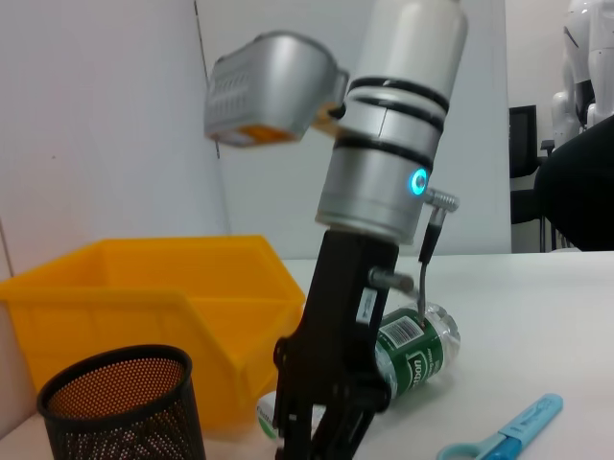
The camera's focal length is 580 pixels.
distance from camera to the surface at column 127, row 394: 0.361 meters
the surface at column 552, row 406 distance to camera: 0.415 meters
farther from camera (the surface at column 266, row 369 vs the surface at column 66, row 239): the surface at column 66, row 239
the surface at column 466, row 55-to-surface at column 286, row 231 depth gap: 0.135 meters
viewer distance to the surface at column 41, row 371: 0.495 meters
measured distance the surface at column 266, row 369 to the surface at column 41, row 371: 0.195 meters
